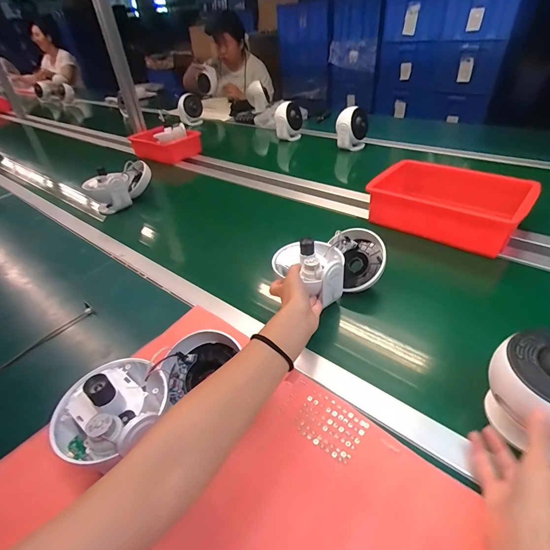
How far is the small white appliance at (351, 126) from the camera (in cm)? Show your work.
Opposite edges: (352, 105), (352, 151)
True size ≈ 16.4 cm
Apparent size = 151 - 105 = 46 px
Focal length ≈ 330 px
Distance = focal length · true size / apparent size = 330 · 16.4 / 46 = 117.7 cm
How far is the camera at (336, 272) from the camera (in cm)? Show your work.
Opposite edges: (278, 277), (382, 240)
True size ≈ 18.9 cm
Apparent size = √((382 - 278)² + (277 - 240)²) = 110 px
Distance = focal length · true size / apparent size = 330 · 18.9 / 110 = 56.7 cm
